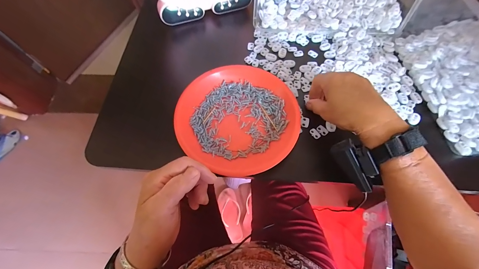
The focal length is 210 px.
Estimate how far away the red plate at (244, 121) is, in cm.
34.8
